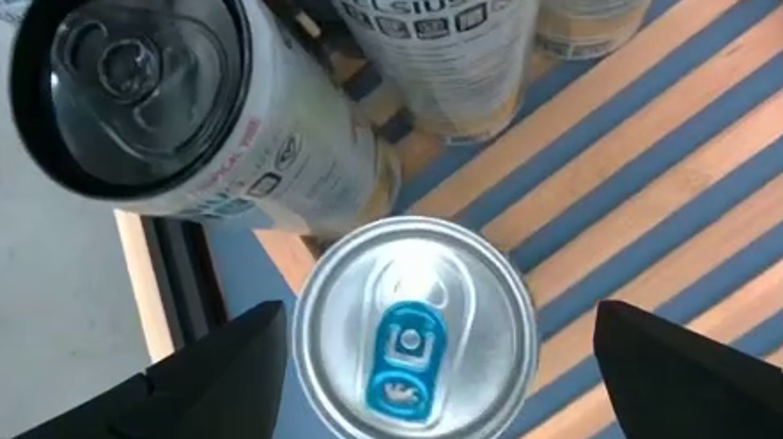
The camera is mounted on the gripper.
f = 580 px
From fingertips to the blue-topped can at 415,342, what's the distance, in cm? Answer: 1.7 centimetres.
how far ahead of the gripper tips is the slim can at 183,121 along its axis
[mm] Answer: 23 millimetres.
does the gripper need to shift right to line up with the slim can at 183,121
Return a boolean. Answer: False
